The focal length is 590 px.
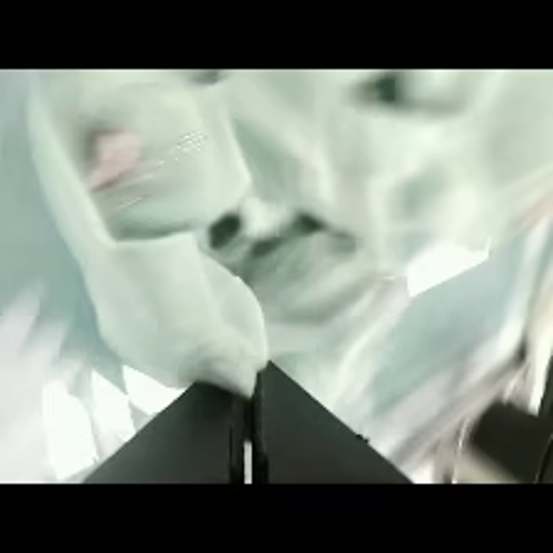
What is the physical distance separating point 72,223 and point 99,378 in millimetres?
80

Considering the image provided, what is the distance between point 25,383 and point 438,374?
39.6 centimetres

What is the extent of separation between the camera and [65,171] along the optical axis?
0.749ft

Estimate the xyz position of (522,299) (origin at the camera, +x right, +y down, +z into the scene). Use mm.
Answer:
(288, 15, 647)

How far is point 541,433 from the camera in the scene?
1.904 feet

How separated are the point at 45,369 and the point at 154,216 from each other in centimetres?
8.1

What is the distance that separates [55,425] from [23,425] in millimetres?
16

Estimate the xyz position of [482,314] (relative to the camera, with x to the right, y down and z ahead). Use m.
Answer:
(0.220, 0.028, 0.582)

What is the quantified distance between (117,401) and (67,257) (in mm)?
80

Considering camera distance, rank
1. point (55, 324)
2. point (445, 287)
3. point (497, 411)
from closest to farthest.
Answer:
point (55, 324)
point (445, 287)
point (497, 411)

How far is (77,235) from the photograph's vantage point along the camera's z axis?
24.0 cm

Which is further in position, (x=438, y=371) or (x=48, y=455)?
(x=438, y=371)

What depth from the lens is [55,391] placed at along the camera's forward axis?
26.4 centimetres

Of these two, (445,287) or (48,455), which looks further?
(445,287)

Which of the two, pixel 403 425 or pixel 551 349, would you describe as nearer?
pixel 403 425

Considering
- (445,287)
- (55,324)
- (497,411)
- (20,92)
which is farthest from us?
(497,411)

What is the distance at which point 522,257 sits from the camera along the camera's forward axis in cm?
61.1

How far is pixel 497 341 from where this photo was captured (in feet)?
2.067

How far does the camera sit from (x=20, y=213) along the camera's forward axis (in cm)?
22.3

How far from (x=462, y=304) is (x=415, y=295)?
0.095 meters

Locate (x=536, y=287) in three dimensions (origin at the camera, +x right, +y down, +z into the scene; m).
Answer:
(0.314, 0.002, 0.667)

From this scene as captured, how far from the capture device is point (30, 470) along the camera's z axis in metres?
0.267

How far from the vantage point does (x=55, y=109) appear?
0.218 meters
